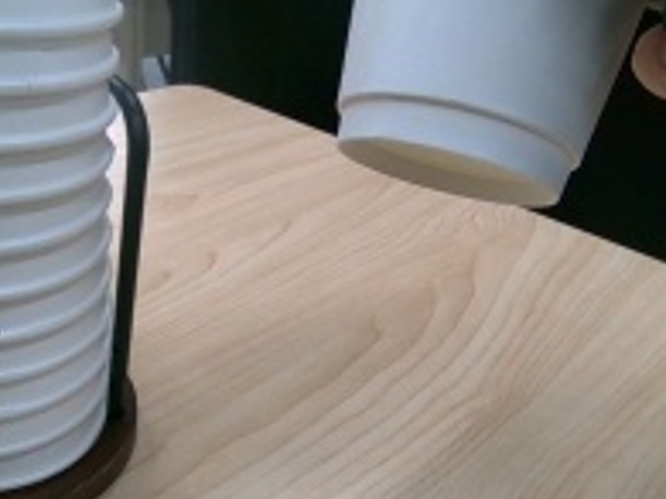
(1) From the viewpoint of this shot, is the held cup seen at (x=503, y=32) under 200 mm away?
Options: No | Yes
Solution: Yes
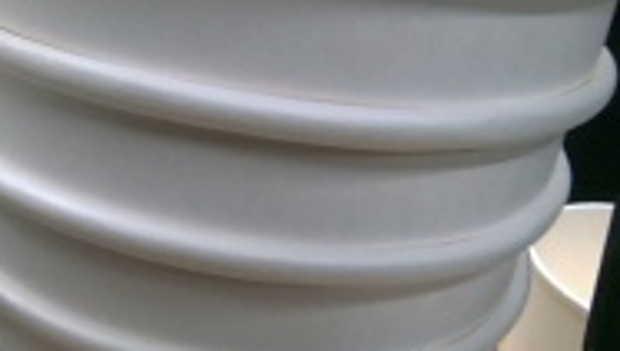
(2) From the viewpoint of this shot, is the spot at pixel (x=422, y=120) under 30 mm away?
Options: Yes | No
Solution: No
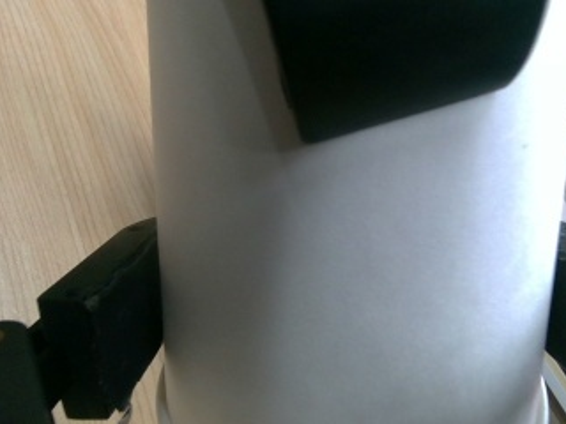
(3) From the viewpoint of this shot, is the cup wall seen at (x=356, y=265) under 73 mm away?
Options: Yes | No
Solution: Yes
